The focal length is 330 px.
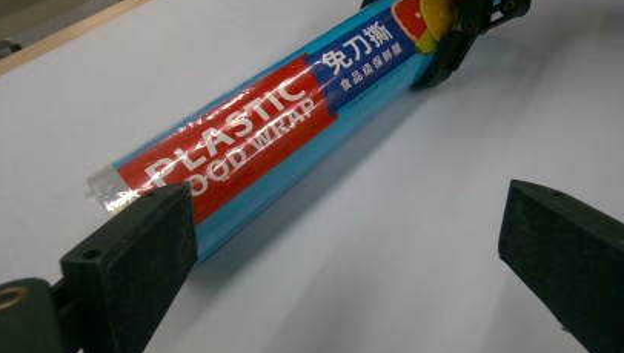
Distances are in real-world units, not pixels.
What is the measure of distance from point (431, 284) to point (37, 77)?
0.37m

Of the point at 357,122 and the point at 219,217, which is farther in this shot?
the point at 357,122

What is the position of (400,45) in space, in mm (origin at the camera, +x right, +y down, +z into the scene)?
(51, -76, 192)

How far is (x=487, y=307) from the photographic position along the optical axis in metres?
0.14

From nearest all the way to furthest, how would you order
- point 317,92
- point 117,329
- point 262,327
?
point 117,329 < point 262,327 < point 317,92

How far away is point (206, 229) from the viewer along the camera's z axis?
14.7cm

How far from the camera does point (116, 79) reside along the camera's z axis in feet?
0.95

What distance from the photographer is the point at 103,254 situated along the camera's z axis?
0.197 feet

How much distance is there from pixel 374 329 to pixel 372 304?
1.0 centimetres

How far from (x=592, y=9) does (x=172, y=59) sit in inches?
14.39

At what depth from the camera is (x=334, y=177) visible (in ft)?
0.64

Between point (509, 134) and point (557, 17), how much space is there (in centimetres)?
15.9

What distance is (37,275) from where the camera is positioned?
0.17 meters

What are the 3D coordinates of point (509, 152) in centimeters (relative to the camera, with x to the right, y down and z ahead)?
(11.5, -1.4, 19.3)

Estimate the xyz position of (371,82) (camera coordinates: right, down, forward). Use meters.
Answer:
(0.033, -0.052, 0.184)

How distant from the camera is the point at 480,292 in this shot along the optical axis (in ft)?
0.48

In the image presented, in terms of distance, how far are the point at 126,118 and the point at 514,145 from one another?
26.7 cm

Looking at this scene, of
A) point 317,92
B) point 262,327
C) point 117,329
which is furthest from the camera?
point 317,92

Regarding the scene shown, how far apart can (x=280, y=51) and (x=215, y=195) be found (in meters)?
0.19

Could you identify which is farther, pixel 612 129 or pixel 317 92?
pixel 612 129

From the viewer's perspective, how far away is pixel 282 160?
0.534 ft

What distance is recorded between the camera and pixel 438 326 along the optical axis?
0.458 feet

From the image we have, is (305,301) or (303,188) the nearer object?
(305,301)
